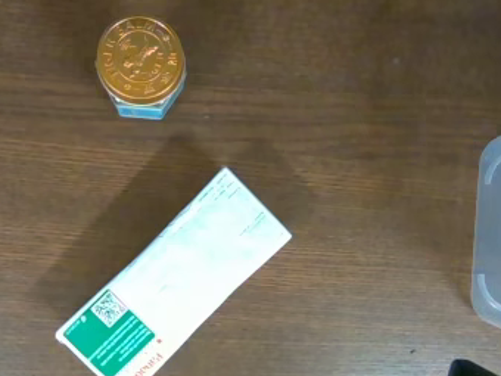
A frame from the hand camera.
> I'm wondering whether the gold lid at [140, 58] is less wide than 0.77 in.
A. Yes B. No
B
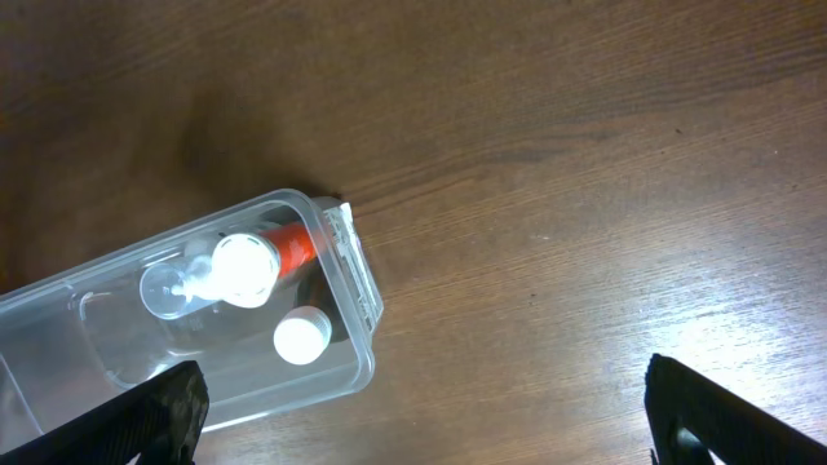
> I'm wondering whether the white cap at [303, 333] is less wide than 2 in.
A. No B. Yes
B
